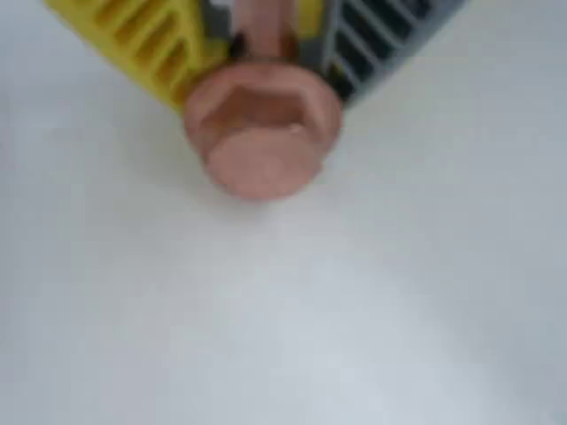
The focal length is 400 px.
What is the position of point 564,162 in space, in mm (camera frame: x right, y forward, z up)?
(77, 107, 12)

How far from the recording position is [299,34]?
0.09 m

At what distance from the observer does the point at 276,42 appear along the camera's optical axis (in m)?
0.09

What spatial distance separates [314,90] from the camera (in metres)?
0.08

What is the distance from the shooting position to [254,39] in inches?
3.39

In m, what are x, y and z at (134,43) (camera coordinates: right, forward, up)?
(-0.027, 0.078, 0.032)

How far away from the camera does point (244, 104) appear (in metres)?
0.08

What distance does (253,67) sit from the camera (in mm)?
80

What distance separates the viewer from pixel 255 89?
0.264 ft

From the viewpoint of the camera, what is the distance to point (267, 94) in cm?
8.1

